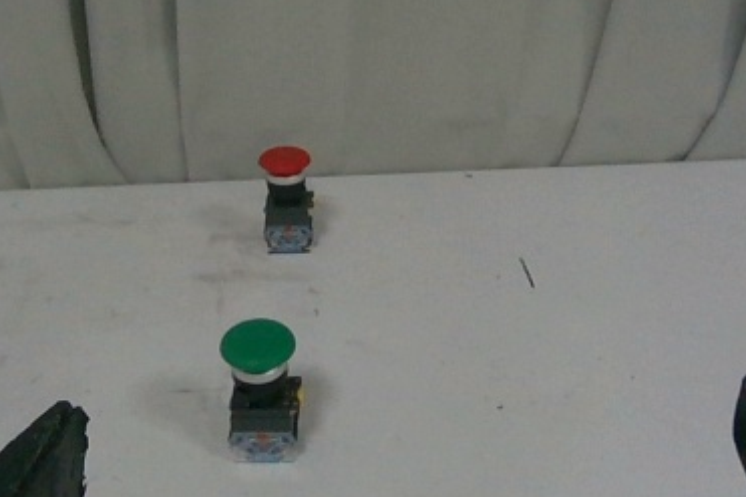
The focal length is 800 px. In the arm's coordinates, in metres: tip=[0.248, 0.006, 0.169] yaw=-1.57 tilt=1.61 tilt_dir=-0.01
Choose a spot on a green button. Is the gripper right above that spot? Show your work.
Green button: pixel (258, 347)
Going straight down, the gripper lands: below the image
Error right in the image ≈ -0.041 m
Error up in the image ≈ 0.249 m
Image right, in the arm's axes = (cos(yaw), sin(yaw)) = (cos(-1.57), sin(-1.57)) = (0.001, -1.000)
Image up, in the arm's axes = (-sin(yaw), cos(yaw)) = (1.000, 0.001)
Move = error right * image right + error up * image up = -0.041 * (0.001, -1.000) + 0.249 * (1.000, 0.001) = (0.249, 0.041) m
Target = tip + move = (0.248, 0.006) + (0.249, 0.041) = (0.497, 0.047) m
Distance to move = sqrt(0.249^2 + 0.041^2) = 0.252 m
Lined up (within 0.02 m)? 0.252 >= 0.02, so no
